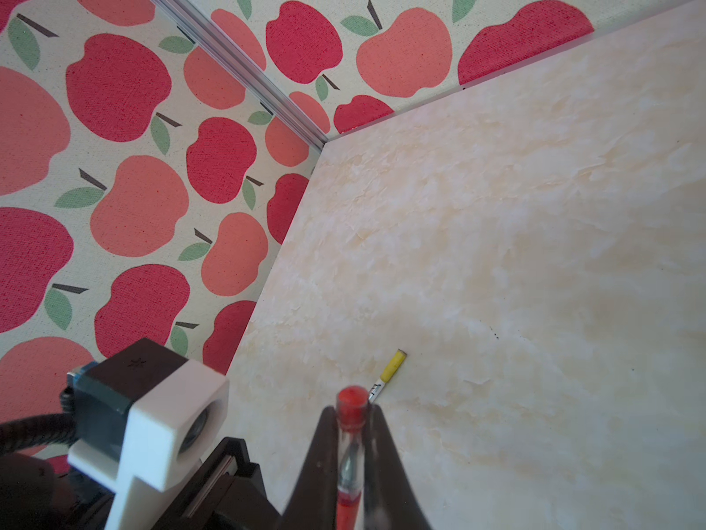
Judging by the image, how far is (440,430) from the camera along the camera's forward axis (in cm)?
30.4

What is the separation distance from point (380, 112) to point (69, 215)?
2.020ft

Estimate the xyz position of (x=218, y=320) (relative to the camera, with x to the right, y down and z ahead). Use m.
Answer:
(-0.306, 0.116, 0.674)

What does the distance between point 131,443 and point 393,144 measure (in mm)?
547

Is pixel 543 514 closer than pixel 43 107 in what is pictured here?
Yes

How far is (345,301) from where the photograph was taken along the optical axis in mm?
473

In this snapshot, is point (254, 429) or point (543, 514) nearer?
point (543, 514)

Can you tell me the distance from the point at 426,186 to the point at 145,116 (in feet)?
1.799

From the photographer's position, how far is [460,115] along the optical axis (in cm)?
46.0

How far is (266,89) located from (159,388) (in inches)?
29.03

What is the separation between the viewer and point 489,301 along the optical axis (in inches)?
12.58

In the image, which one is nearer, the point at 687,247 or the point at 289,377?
the point at 687,247

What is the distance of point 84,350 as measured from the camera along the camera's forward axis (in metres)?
0.525

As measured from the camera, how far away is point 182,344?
630 millimetres

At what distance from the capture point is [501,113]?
406mm

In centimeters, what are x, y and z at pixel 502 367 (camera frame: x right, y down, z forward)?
(14.2, 9.0, 28.7)

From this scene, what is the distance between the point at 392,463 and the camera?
70mm

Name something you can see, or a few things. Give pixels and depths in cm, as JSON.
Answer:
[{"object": "red cap", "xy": [352, 399], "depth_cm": 9.3}]
